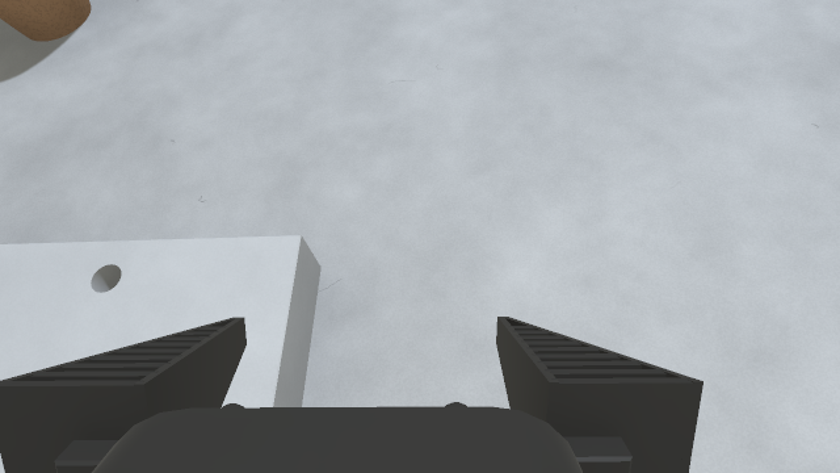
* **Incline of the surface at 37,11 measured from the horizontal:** 78°
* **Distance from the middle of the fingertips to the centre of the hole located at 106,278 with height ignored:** 12.2cm
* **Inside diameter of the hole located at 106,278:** 1.2cm
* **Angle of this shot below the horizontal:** 59°
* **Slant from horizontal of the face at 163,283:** 0°
